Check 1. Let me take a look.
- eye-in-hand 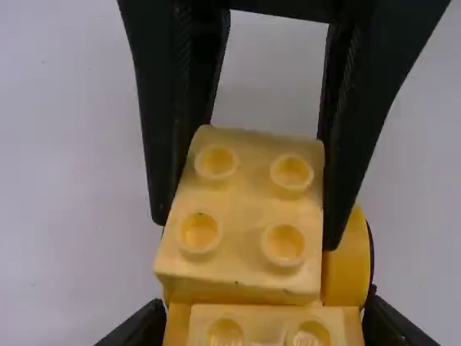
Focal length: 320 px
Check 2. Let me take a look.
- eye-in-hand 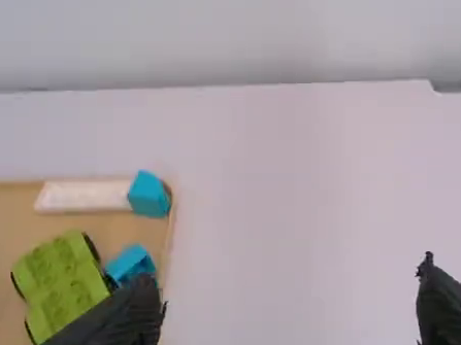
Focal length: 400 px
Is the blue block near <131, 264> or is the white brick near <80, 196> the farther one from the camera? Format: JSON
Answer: {"result": "white brick"}
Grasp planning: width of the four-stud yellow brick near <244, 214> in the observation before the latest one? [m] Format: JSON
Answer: {"result_m": 0.032}
